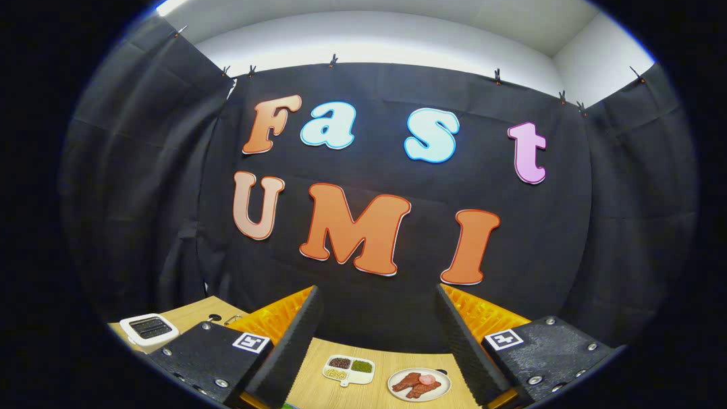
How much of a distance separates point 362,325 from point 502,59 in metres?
1.69

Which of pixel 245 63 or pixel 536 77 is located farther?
pixel 245 63

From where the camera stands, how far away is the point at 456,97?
2.422ft

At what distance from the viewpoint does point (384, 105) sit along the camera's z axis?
2.633 ft

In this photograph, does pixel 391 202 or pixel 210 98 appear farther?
pixel 210 98

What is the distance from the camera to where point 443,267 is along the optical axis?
68.5 cm

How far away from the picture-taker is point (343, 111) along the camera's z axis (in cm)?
84.1

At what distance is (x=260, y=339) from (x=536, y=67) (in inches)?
63.33

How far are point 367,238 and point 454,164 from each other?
423 millimetres

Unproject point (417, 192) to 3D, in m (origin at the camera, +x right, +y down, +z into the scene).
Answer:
(0.182, -0.045, 0.731)

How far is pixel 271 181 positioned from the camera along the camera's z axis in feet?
2.87

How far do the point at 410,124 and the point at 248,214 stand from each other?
808 mm

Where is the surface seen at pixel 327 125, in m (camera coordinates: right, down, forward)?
(-0.151, -0.372, 0.849)

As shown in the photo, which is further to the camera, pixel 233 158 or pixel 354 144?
pixel 233 158

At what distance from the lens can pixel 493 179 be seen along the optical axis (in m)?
0.67

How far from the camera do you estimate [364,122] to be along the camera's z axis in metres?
0.81

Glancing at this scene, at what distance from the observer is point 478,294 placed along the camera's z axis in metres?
0.64
